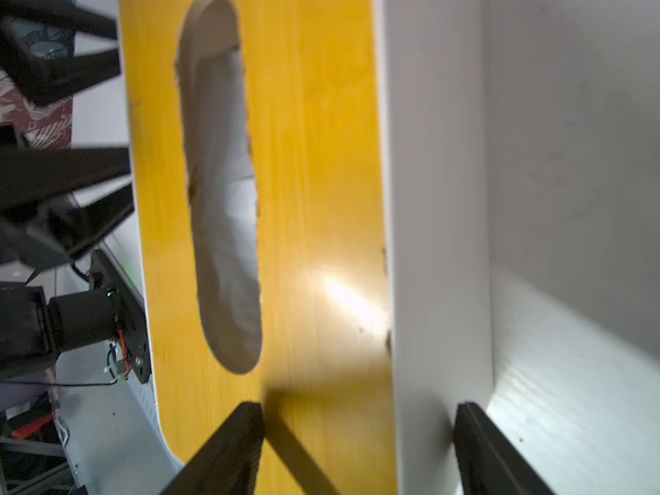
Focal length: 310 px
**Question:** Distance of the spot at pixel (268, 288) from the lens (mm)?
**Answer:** The depth is 91 millimetres.

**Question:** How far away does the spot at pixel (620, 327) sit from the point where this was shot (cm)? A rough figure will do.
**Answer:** Approximately 11 centimetres.

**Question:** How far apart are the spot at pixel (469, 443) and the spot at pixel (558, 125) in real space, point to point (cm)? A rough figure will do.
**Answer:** Just about 11 centimetres.

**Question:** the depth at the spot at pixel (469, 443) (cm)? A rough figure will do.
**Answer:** Depth: 8 centimetres.

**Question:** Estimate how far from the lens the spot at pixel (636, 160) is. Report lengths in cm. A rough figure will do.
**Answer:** Looks like 10 centimetres.

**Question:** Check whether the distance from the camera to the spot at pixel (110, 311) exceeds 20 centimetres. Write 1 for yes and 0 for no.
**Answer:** 1

